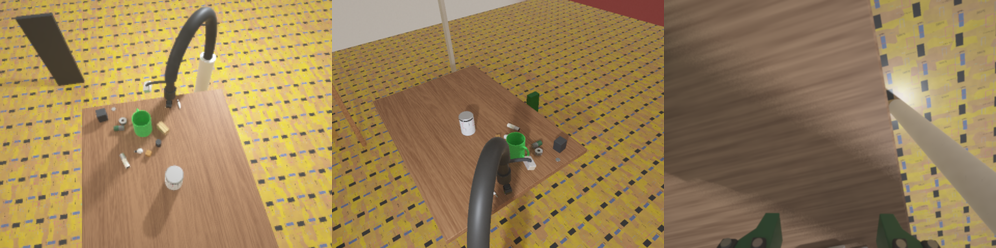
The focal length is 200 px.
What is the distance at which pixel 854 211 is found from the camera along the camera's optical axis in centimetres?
14.3

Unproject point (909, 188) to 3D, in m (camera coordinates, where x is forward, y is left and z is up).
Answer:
(1.238, -0.508, -0.409)

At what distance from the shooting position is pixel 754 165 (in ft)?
0.431

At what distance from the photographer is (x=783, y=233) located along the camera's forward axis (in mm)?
153

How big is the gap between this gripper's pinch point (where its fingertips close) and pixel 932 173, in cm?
127.0

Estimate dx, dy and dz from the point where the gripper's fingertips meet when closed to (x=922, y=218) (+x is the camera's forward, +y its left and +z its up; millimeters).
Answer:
(1207, -632, -582)

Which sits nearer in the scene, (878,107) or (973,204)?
(878,107)

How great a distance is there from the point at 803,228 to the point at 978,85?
1185mm

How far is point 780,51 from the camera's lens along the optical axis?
0.344ft

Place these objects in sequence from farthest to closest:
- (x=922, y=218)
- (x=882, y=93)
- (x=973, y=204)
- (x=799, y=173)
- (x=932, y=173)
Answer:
(x=922, y=218), (x=932, y=173), (x=973, y=204), (x=799, y=173), (x=882, y=93)

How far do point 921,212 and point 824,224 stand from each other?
140.9 centimetres

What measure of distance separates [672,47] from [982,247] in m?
1.985

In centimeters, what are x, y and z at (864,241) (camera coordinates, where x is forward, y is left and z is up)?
(15.4, -2.7, -9.2)

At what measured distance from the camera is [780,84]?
0.111m

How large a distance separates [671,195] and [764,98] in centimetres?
10.6

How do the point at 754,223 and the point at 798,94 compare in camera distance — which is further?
the point at 754,223

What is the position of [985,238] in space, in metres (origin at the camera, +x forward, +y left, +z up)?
(1.374, -1.096, -0.811)

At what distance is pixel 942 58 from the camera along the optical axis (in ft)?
3.137

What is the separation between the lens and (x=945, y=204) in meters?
1.275

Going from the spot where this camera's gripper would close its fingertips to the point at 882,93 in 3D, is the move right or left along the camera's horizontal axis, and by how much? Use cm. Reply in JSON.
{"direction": "right", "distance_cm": 3.0}

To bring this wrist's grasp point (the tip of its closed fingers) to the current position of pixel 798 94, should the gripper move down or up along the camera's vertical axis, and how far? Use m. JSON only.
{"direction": "up", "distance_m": 0.080}

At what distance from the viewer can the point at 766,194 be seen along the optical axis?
14.0 centimetres

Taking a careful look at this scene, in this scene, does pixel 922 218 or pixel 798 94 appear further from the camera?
pixel 922 218

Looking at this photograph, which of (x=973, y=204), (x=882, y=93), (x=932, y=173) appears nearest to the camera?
(x=882, y=93)

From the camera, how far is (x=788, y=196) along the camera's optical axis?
0.140m

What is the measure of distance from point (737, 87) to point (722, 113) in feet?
0.066
